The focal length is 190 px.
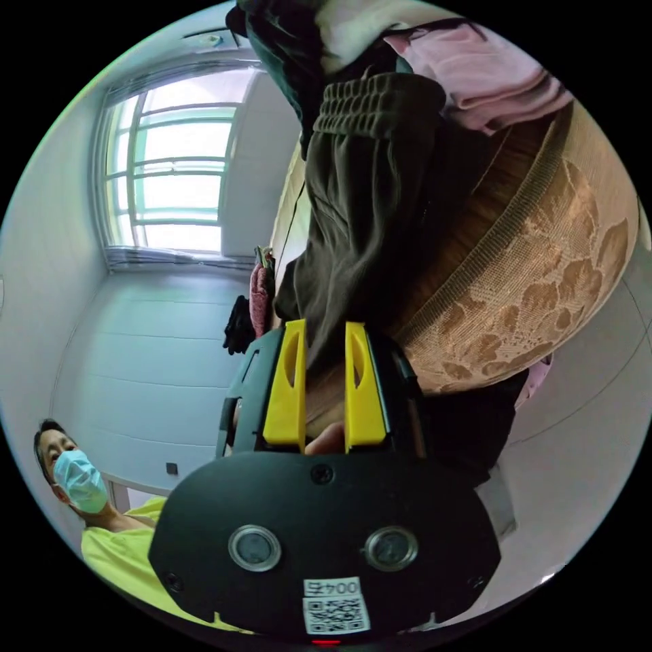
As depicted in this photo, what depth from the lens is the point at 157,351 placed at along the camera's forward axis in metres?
1.54

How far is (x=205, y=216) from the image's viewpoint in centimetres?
187.7

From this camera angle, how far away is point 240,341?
116.5cm

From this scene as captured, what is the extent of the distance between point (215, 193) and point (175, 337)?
5.757 feet

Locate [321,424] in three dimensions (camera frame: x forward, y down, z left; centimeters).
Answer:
(35.7, 18.8, 1.4)

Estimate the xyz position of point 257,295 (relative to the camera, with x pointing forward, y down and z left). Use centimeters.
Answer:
(95.7, -19.2, 37.6)

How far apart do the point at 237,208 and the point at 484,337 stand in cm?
256.0

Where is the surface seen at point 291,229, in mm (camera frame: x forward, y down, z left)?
(725, -433, 155)

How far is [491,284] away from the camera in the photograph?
0.320 feet

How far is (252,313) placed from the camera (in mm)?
1052

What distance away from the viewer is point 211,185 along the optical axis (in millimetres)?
1583

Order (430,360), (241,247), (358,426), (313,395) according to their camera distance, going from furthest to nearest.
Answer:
(241,247) > (313,395) > (430,360) > (358,426)

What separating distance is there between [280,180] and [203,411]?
2509 millimetres

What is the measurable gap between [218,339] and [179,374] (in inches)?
22.23

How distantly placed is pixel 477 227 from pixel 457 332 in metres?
0.08

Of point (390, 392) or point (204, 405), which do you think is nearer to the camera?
point (390, 392)

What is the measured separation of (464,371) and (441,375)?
2.3cm

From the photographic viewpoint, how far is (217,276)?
232.0cm

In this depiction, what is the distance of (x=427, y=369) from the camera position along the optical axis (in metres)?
0.16

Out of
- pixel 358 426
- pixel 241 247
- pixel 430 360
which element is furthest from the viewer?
pixel 241 247

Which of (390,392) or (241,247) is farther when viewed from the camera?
(241,247)

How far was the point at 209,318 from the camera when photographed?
1.98m

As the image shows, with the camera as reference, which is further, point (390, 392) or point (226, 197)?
point (226, 197)
